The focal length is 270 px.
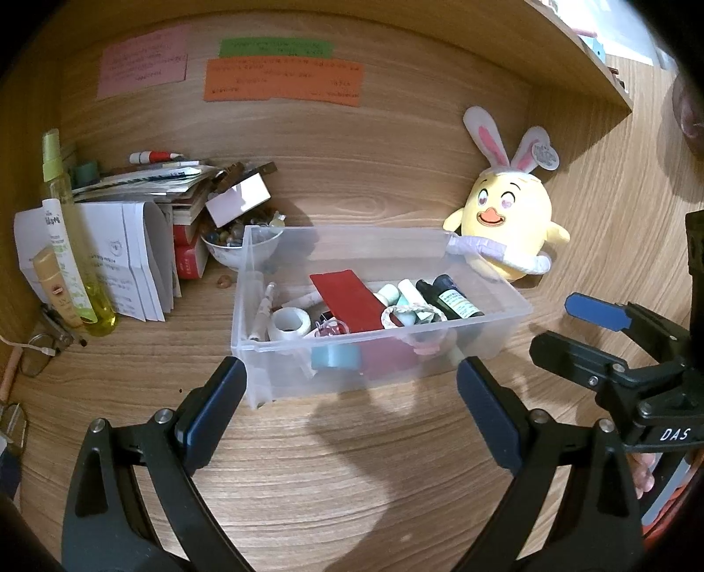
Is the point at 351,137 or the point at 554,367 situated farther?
the point at 351,137

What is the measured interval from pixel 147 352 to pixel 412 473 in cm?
25.7

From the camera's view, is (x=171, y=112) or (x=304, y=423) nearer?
(x=304, y=423)

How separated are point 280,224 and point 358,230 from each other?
0.324 ft

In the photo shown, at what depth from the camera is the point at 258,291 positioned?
26.5cm

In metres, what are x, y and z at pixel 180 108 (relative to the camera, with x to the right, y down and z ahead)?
(-0.222, -0.229, 0.243)

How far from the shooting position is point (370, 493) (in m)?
0.145

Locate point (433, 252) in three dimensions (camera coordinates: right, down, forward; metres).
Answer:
(0.108, -0.042, 0.347)

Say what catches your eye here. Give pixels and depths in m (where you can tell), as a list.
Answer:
- tape roll [289, 322]: 0.235 m
- red card box [347, 299]: 0.265 m
- yellow spray bottle [70, 228]
- dark dropper bottle [454, 299]: 0.264 m
- yellow chick plush [510, 216]: 0.322 m
- clear plastic bin [518, 308]

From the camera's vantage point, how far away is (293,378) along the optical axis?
0.580ft

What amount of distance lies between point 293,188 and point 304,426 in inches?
12.00

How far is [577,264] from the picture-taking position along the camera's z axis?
313mm

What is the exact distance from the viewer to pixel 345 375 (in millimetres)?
193

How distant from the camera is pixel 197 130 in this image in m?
0.269

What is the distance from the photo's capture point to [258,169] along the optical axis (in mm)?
287

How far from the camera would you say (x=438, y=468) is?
16.2 centimetres

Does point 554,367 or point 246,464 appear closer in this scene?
point 554,367

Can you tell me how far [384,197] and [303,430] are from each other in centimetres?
34.5
